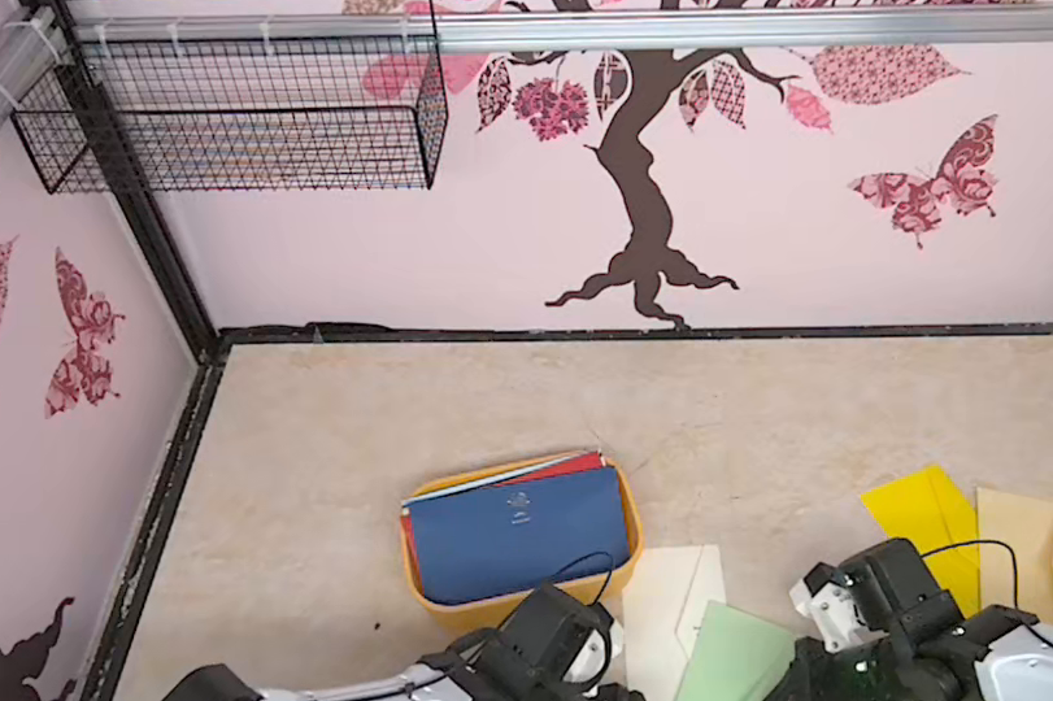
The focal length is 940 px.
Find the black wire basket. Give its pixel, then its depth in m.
(90, 125), 1.000 m
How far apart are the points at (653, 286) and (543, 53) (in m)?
0.34
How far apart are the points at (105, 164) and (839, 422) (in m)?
0.89
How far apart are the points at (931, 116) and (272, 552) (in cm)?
87.9
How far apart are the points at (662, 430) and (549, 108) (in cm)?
39.4
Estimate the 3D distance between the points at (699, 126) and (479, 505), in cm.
49.4
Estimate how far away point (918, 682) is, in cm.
68.4
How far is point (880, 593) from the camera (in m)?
0.74
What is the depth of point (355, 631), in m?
0.97
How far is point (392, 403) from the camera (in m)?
1.18
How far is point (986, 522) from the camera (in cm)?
104.6
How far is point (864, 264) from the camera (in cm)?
121.5
